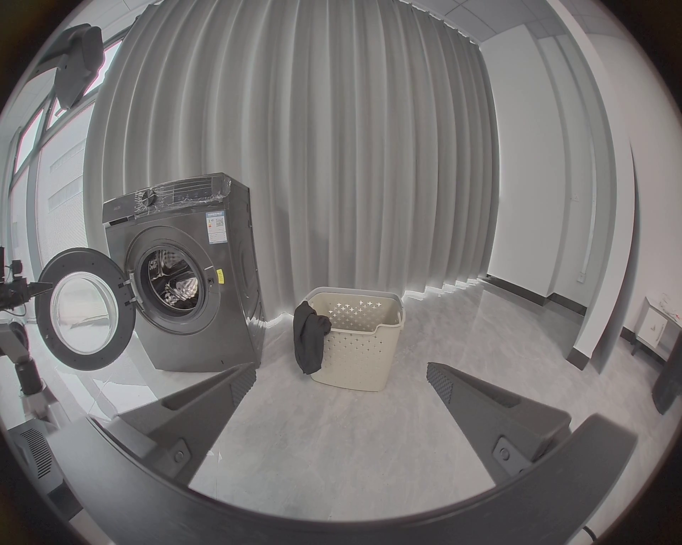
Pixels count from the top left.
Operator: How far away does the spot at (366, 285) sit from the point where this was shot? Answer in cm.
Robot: 130.8 cm.
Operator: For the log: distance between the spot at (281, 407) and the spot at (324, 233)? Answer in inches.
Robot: 36.2 in.
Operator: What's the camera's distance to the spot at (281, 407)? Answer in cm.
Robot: 59.0 cm.
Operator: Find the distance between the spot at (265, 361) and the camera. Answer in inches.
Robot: 32.5 in.
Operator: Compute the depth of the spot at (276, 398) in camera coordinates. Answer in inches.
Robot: 24.8 in.
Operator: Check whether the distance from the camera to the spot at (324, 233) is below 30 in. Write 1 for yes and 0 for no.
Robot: 0
